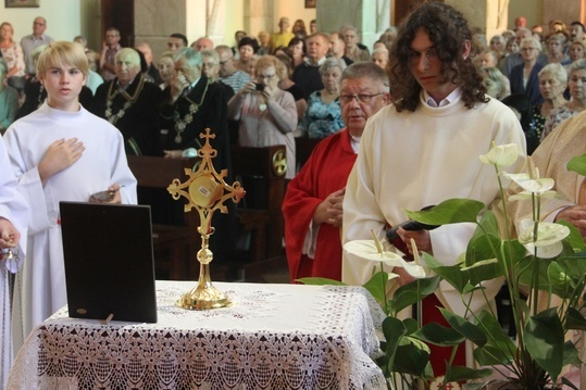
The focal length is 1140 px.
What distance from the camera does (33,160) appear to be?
4.99m

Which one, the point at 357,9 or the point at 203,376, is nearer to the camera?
the point at 203,376

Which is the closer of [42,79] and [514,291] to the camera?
[514,291]

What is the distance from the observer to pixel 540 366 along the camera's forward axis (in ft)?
7.80

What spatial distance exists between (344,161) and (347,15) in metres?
10.1

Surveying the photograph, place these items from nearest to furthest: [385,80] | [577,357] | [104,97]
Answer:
[577,357]
[385,80]
[104,97]

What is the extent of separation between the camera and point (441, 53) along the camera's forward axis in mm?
3868

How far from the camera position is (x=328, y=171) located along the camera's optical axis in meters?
4.78

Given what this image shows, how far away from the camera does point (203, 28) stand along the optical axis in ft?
41.4

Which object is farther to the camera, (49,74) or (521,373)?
(49,74)

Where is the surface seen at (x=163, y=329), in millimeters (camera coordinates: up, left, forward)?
(-297, 285, 2517)

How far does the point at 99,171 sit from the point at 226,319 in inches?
103

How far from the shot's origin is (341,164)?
4.75m

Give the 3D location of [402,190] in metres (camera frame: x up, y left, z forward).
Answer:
(0.02, -0.39, 4.03)

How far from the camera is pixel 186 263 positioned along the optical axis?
795 cm

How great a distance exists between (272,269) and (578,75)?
2.82 m

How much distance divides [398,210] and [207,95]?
4.46m

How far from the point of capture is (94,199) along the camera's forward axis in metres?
4.98

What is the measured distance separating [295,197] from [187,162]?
10.1 ft

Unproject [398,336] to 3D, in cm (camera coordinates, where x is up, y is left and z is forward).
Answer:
(-32, -24, 256)

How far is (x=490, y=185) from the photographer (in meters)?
3.88

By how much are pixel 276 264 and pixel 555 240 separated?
6.64m

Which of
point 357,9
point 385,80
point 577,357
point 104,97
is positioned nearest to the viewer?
point 577,357
